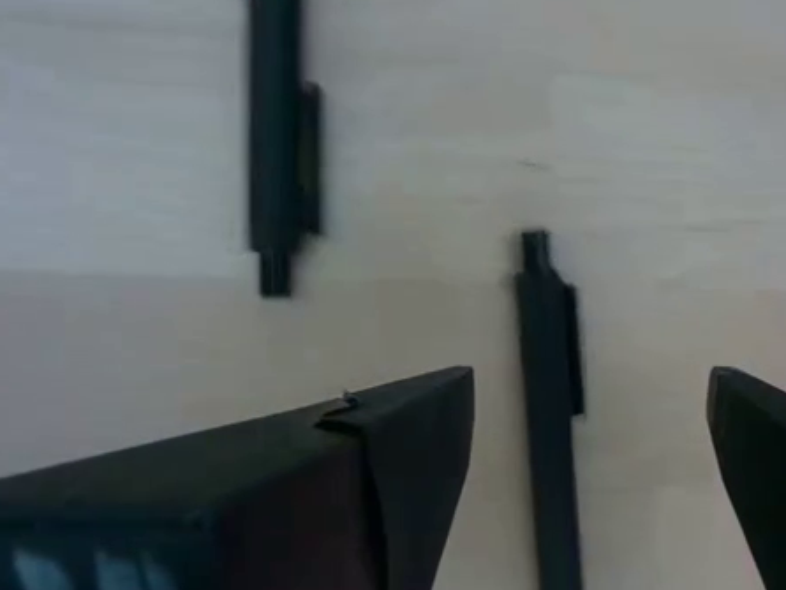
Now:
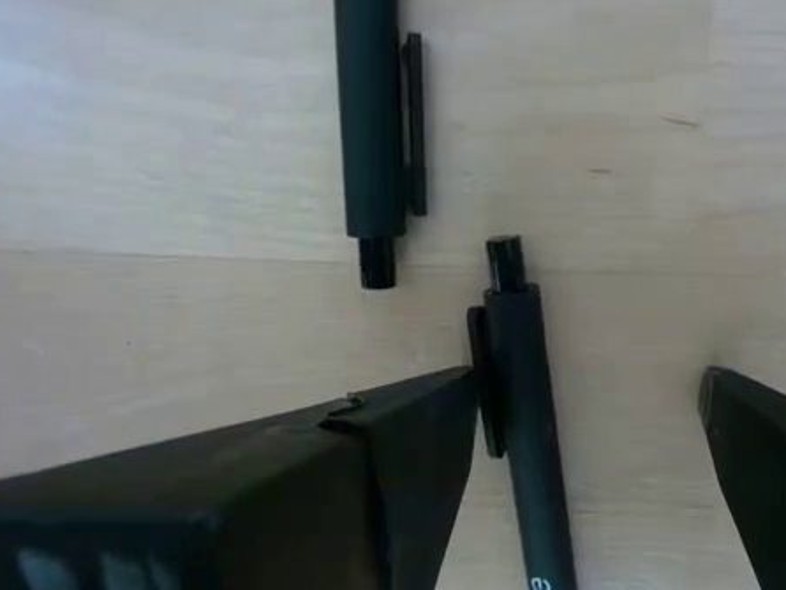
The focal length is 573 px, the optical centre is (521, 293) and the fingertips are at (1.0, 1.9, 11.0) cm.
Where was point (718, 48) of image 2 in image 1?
[558, 111]
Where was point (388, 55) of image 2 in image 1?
[291, 99]
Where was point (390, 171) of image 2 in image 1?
[290, 194]
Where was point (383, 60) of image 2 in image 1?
[288, 102]
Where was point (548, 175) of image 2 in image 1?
[425, 204]
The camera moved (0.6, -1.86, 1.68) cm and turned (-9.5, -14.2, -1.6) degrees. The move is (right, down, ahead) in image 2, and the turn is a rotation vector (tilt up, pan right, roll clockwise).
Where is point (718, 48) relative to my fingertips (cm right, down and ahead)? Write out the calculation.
Same point in image 1: (558, 111)
Lens distortion: small
Corrected for the turn = (558, 111) rotated by (9.5, 14.2, 1.6) degrees = (722, -11)
Shift in y = -11 − 48 = -59 px
Pixels from centre = -11 − 293 = -304 px
Depth = (focal length × move down − pixels from centre × move ahead) / shift = (573 × (-1.86) − (-304) × 1.68) / (-59) = (-1065.78 − (-510.72)) / (-59) = -555.06 / (-59) = 9.4 cm
Right of the camera = (x − centre x) × depth / focal length = (718 − 521) × 9.4 / 573 = 3.2 cm
Down from the camera = (y − centre y) × depth / focal length = (48 − 293) × 9.4 / 573 = -4.0 cm
Offset = (right, down, depth) − fingertips = (3.2, -4.0, 9.4) − (1.0, 1.9, 11.0) = (2.2, -5.9, -1.6) cm
If I closed now, would that point be between the fingertips? no
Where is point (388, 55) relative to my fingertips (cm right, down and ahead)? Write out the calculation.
Same point in image 1: (291, 99)
Lens distortion: small
Corrected for the turn = (291, 99) rotated by (9.5, 14.2, 1.6) degrees = (440, -2)
Shift in y = -2 − 55 = -57 px
Pixels from centre = -2 − 293 = -295 px
Depth = (focal length × move down − pixels from centre × move ahead) / shift = (573 × (-1.86) − (-295) × 1.68) / (-57) = (-1065.78 − (-495.6)) / (-57) = -570.18 / (-57) = 10.0 cm
Right of the camera = (x − centre x) × depth / focal length = (388 − 521) × 10.0 / 573 = -2.3 cm
Down from the camera = (y − centre y) × depth / focal length = (55 − 293) × 10.0 / 573 = -4.2 cm
Offset = (right, down, depth) − fingertips = (-2.3, -4.2, 10.0) − (1.0, 1.9, 11.0) = (-3.3, -6.1, -1.0) cm
If I closed now, would that point be between the fingertips? no
